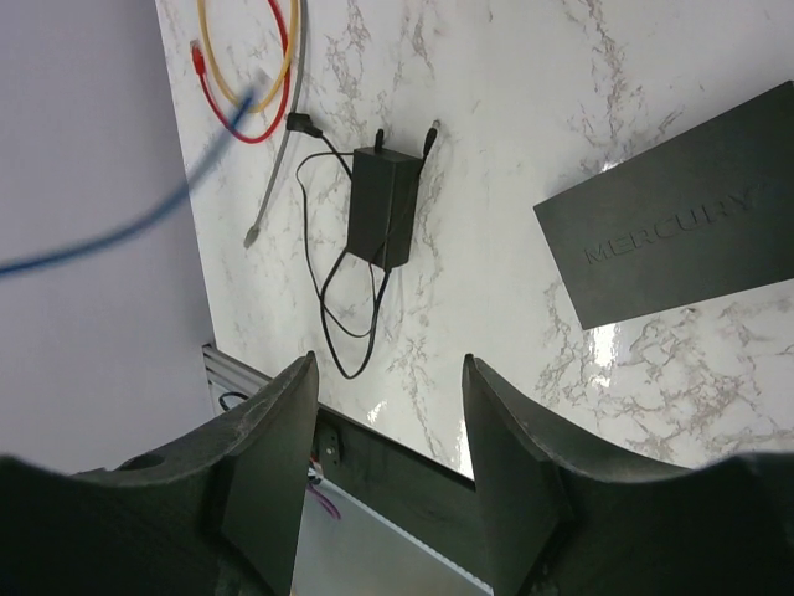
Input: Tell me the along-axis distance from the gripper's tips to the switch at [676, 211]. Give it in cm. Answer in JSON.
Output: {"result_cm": 14.9}
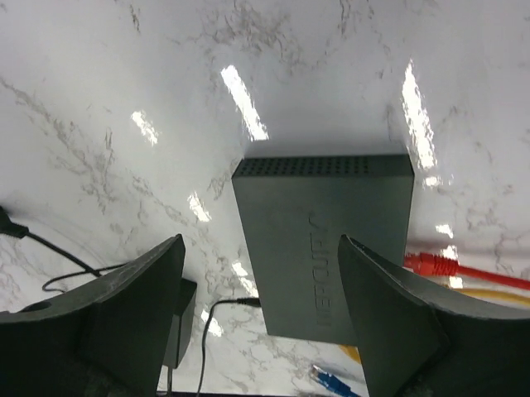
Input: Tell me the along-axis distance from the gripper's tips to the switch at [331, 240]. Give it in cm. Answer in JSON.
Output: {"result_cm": 2.9}
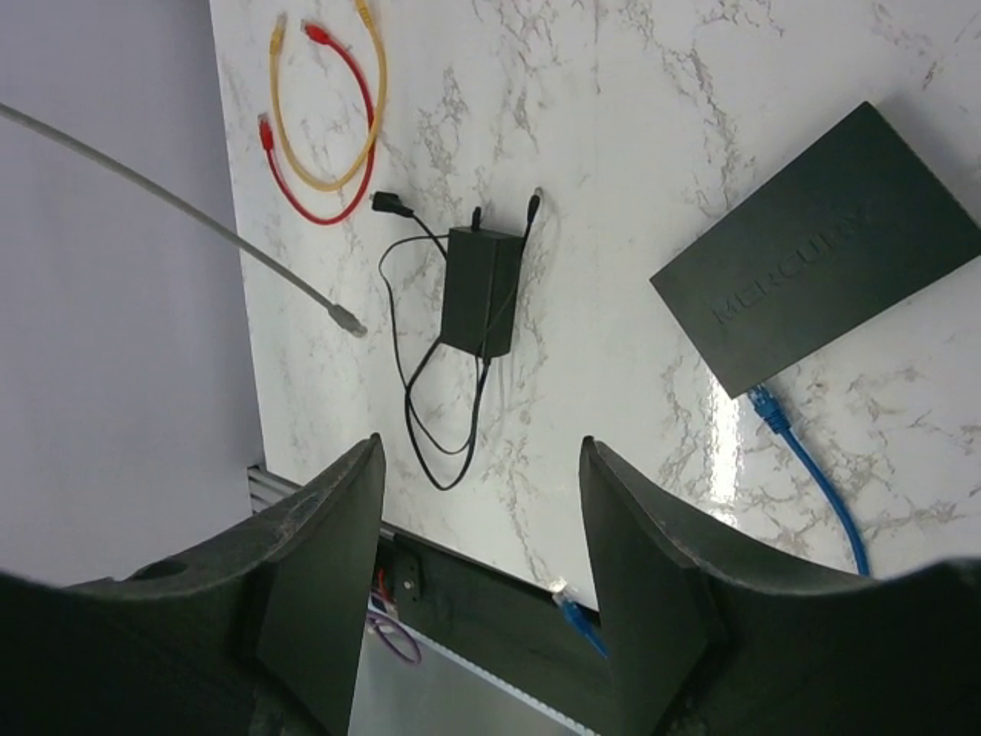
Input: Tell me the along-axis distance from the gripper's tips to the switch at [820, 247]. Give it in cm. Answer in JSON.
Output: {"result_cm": 19.4}
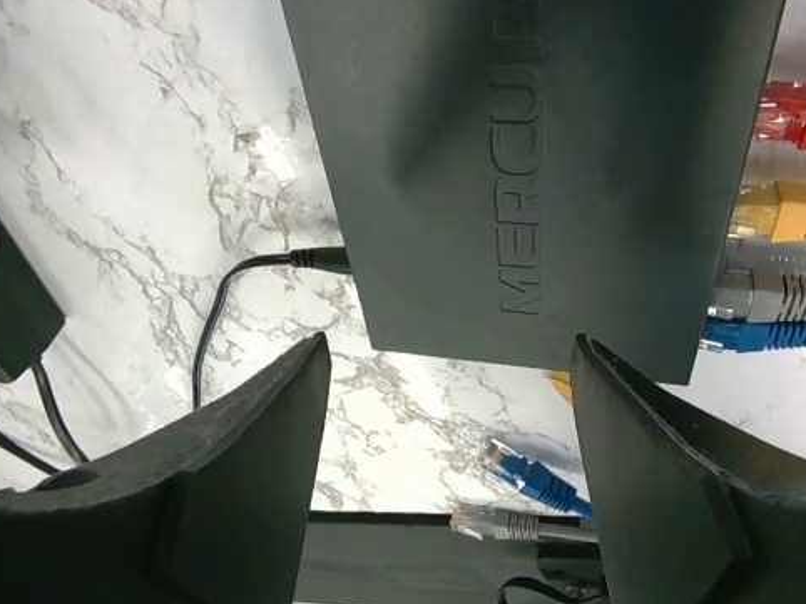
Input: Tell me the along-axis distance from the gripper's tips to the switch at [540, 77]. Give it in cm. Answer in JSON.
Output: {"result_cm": 3.8}
